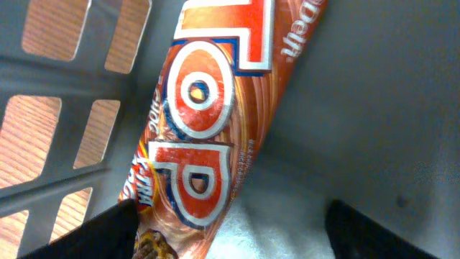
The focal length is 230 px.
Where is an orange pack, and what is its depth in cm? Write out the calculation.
Pixel: (241, 38)
Edge pixels: (154, 94), (261, 143)
Size in pixels = √((261 − 154)² + (143 − 94)²) = 118 px
Real size ≈ 4.3 cm
Distance = focal length × real size ÷ size in pixels = 230 × 4.3 ÷ 118 = 8.4 cm
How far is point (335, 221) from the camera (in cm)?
8.8
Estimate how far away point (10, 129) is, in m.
0.139
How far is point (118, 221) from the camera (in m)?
0.080
